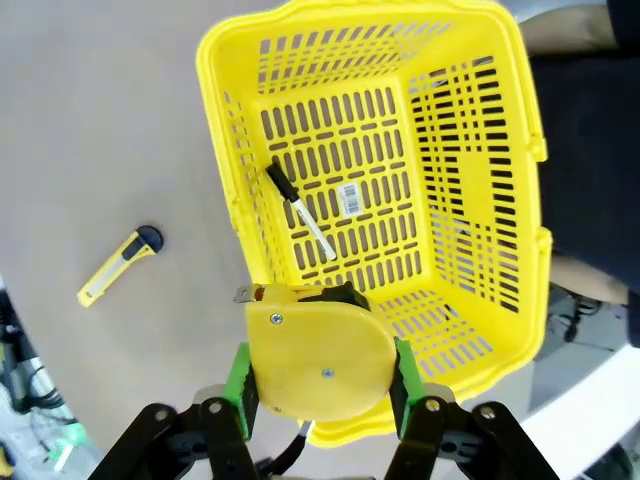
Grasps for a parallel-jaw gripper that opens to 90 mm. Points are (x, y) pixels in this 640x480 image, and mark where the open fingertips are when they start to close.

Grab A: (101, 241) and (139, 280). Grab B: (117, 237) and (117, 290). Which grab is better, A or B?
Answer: A

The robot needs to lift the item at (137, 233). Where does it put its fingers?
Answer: [[103, 252], [128, 279]]

